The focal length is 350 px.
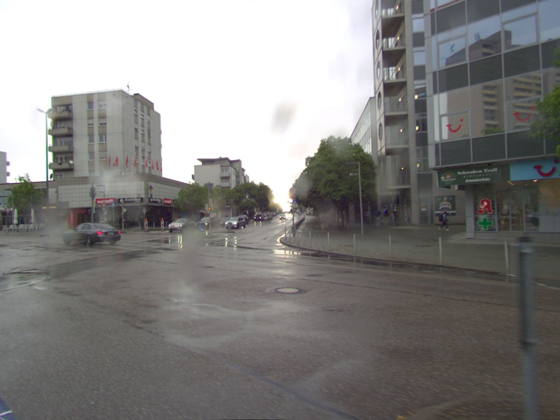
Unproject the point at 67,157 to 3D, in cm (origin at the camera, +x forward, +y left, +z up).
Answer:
(6390, 4076, 975)

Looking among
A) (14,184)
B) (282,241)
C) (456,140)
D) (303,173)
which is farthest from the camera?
(14,184)

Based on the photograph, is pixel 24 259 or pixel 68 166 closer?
pixel 24 259

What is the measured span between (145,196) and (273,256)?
38799mm

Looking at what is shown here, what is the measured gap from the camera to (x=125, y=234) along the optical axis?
21.7 metres

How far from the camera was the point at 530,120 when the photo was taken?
62.6 feet

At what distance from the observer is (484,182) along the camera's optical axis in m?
20.5

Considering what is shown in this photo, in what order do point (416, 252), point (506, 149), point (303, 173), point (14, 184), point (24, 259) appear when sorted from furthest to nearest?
point (14, 184), point (303, 173), point (506, 149), point (416, 252), point (24, 259)

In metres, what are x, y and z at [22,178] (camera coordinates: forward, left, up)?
(51.98, 40.49, 4.81)

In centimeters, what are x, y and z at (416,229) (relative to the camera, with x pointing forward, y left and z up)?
(3436, -1295, -183)

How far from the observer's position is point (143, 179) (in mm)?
50048

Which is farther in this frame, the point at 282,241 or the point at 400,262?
the point at 282,241

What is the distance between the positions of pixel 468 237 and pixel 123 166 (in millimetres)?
54417

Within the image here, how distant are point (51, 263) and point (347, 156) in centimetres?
3036

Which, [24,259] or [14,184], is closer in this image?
[24,259]

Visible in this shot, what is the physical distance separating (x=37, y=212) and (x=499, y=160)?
211ft

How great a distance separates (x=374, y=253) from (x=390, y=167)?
3253cm

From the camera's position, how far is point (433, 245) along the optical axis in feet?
66.9

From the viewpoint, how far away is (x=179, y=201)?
176ft

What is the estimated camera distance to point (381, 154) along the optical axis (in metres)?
41.2

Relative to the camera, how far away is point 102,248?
20525mm

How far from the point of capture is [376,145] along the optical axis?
47.5 m

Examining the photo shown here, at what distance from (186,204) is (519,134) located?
47554 mm
